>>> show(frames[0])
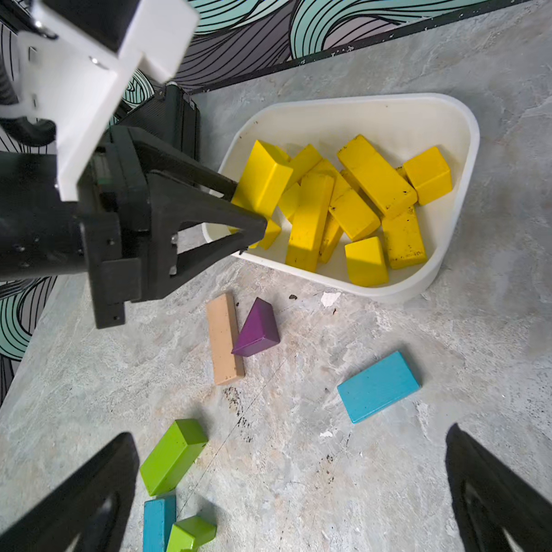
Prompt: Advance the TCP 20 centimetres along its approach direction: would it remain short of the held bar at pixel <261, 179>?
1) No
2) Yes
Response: 1

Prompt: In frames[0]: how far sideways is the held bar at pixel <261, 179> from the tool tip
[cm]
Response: 1.5 centimetres left

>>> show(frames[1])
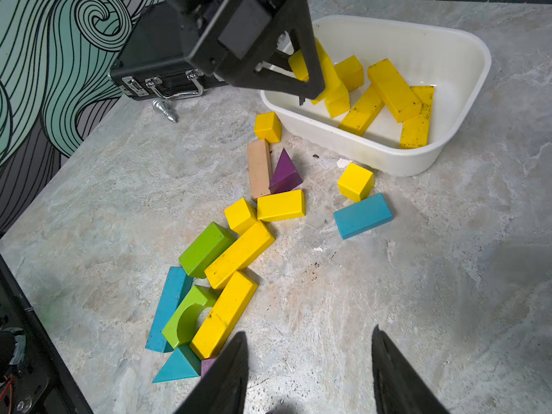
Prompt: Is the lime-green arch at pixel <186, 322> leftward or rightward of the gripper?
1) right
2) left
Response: 2

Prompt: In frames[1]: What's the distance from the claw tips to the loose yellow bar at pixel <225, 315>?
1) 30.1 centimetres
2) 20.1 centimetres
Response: 2

